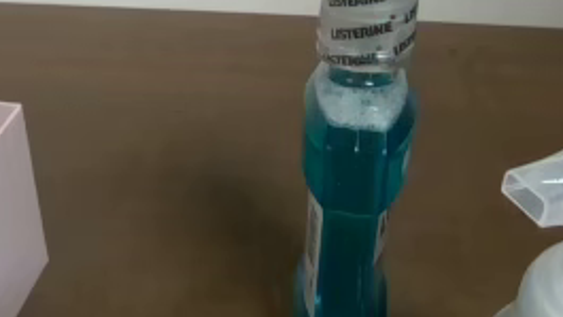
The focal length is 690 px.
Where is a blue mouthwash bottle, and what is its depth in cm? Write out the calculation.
Pixel: (357, 94)
Endpoints: (304, 173), (402, 178)
Span in pixels = sqrt((402 - 304)**2 + (178 - 173)**2) = 98 px
True span ~ 3.2 cm
Distance from the camera = focal length * true span / span in pixels = 690 * 3.2 / 98 = 22.5 cm
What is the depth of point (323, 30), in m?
0.217
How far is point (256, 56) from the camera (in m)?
0.555
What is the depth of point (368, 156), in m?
0.216
